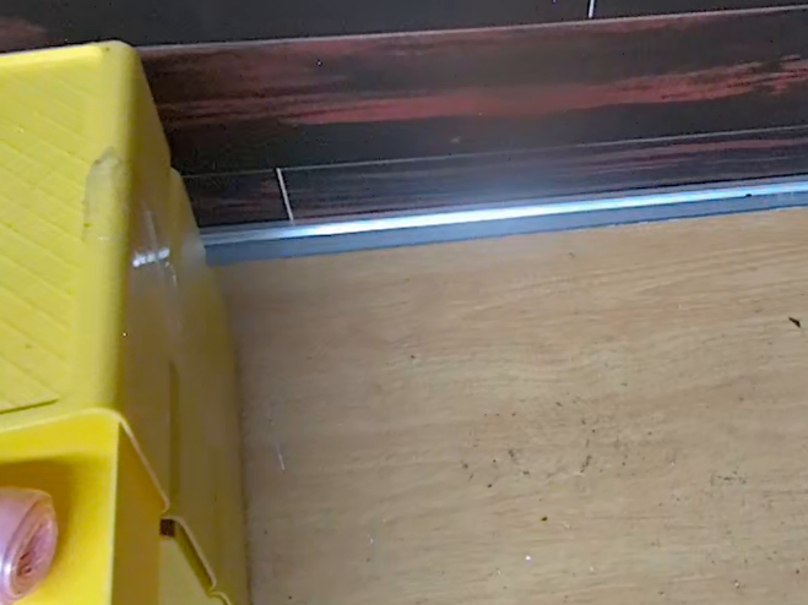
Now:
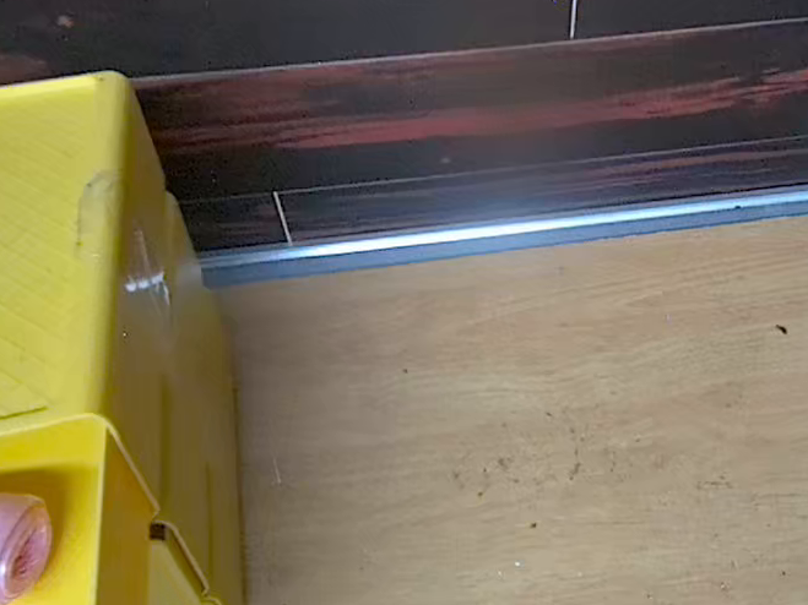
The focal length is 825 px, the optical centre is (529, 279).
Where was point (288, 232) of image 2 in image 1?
[291, 209]
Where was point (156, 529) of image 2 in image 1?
[166, 525]
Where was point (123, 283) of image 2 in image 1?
[130, 266]
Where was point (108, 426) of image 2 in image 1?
[121, 421]
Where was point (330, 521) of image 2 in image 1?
[336, 510]
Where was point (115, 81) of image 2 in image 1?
[121, 52]
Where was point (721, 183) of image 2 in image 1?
[733, 170]
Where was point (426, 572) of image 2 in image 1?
[434, 565]
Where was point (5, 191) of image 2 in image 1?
[7, 167]
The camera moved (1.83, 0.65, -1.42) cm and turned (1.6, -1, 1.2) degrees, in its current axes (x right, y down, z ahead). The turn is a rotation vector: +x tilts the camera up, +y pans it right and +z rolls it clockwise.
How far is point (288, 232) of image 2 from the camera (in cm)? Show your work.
Match in image 1: (291, 209)
Lens distortion: small
Without the rotation = (291, 209) rotated by (-1.6, 1, -1.2) degrees = (306, 237)
Disparity in x = 306 - 288 = 18 px
Pixels from centre = 306 - 529 = -223 px
Depth = (focal length * move right - pixels from centre * move ahead) / disparity = (825 * 1.83 - (-223) * (-1.42)) / 18 = (1509.75 - 316.66) / 18 = 1193.09 / 18 = 66.3 cm
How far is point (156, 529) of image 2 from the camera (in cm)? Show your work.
Match in image 1: (166, 525)
Lens distortion: small, but non-square pixels can throw off triangulation
Estimated depth ~ 34.2 cm
